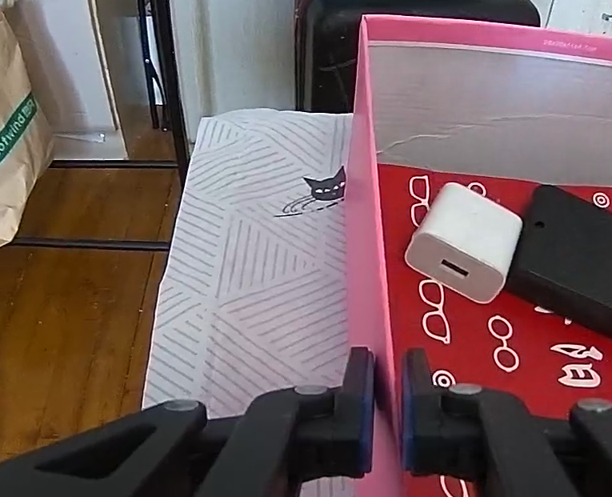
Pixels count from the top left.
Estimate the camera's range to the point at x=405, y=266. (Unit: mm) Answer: Approx. 265 mm.
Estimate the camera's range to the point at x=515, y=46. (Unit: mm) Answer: Approx. 263 mm.
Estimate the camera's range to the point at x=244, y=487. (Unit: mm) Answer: Approx. 70 mm.
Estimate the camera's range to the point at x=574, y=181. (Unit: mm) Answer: Approx. 315 mm.
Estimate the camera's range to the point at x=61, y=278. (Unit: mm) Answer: Approx. 1122 mm.
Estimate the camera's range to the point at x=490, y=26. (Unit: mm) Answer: Approx. 256 mm.
